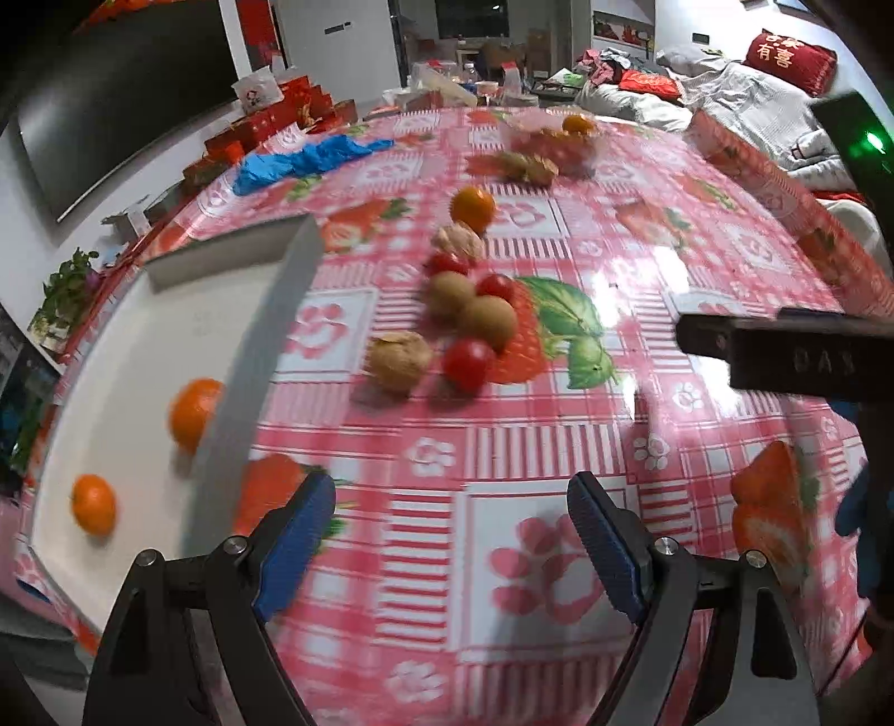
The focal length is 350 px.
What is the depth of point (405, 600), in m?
0.111
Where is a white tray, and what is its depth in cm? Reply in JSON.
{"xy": [212, 308], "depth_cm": 21.6}
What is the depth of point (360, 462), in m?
0.145
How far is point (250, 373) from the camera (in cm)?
15.0
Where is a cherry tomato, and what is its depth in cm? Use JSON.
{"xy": [470, 356], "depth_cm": 14.8}
